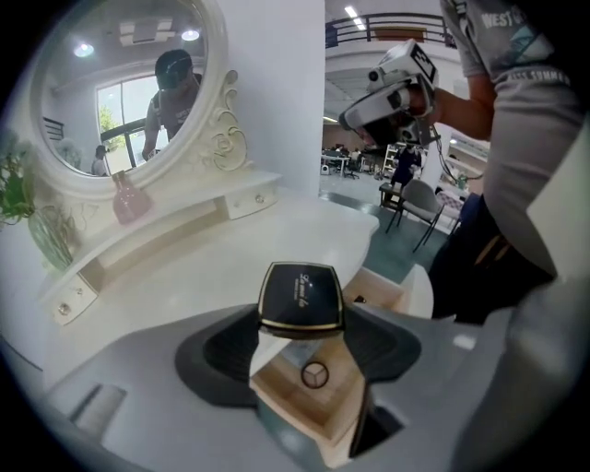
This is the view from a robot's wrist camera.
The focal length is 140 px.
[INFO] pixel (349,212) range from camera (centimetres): 41.0
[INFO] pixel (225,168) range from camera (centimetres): 36.9
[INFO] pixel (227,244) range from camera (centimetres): 28.0
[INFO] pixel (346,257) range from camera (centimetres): 26.2
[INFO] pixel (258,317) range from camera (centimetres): 8.2
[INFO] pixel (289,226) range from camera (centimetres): 34.4
